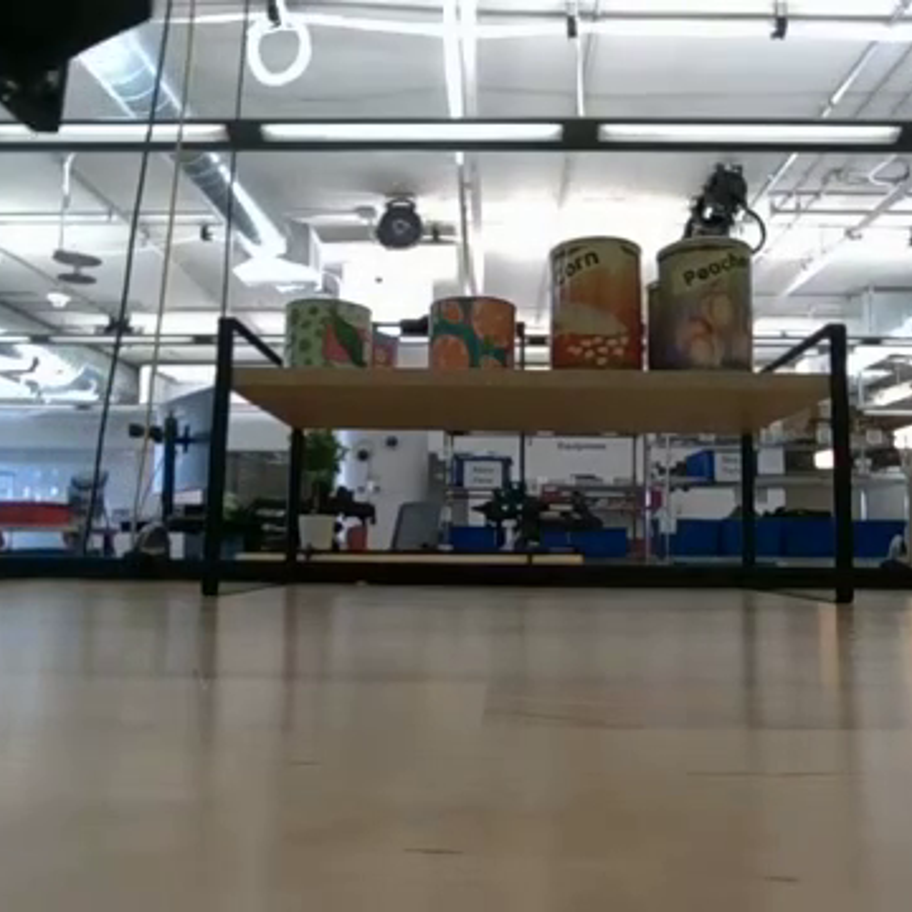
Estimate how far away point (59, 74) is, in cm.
43.7
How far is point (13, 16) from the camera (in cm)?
37.2
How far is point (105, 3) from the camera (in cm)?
36.7
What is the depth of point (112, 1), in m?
0.366
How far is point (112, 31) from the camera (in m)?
0.371
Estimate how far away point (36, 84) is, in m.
0.393
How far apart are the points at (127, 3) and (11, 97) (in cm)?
8.6
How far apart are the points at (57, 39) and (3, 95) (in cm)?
5.8
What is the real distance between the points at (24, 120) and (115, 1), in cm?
9.6
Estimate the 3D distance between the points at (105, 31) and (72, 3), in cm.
2.0
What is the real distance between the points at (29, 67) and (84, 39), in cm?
3.2
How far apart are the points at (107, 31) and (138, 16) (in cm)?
1.6
